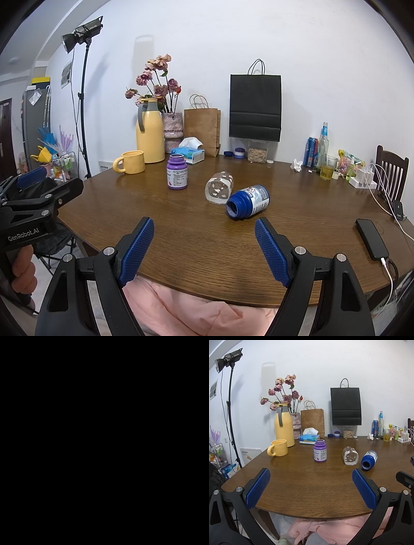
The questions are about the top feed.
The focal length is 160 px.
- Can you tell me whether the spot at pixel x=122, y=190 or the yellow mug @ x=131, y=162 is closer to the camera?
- Pretty sure it's the spot at pixel x=122, y=190.
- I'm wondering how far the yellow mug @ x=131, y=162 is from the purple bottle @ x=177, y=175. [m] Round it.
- Close to 0.24 meters.
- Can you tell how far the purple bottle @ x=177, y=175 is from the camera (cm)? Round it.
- About 45 centimeters.
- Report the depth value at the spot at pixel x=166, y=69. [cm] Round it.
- That's 60 centimeters.
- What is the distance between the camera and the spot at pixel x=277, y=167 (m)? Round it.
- About 0.72 meters.
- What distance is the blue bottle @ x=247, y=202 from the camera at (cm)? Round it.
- Around 32 centimeters.
